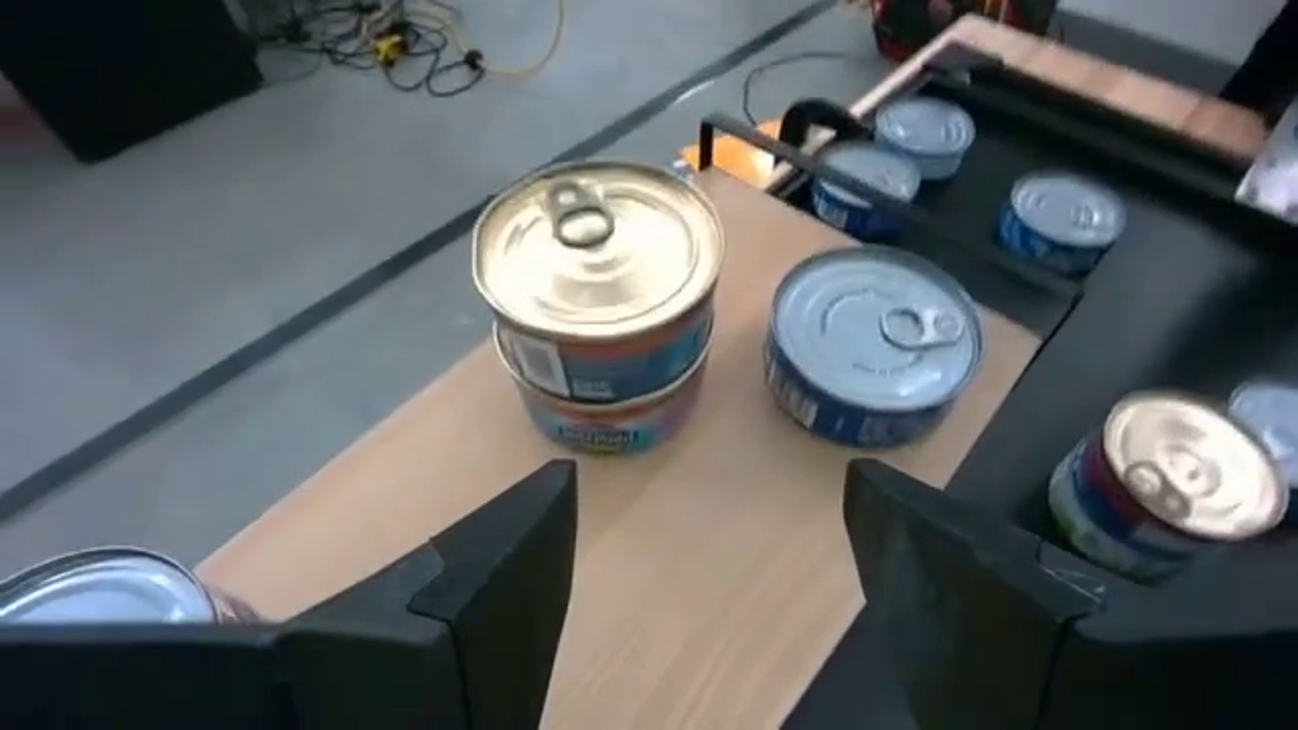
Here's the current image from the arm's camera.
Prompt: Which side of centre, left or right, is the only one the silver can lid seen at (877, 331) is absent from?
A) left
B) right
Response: A)

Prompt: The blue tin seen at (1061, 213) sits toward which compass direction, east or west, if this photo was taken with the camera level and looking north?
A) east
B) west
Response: A)

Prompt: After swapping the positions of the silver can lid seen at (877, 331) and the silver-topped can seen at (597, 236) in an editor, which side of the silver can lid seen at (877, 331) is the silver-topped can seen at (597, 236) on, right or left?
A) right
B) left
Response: A)

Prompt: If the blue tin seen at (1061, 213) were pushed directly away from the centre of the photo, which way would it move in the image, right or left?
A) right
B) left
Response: A)

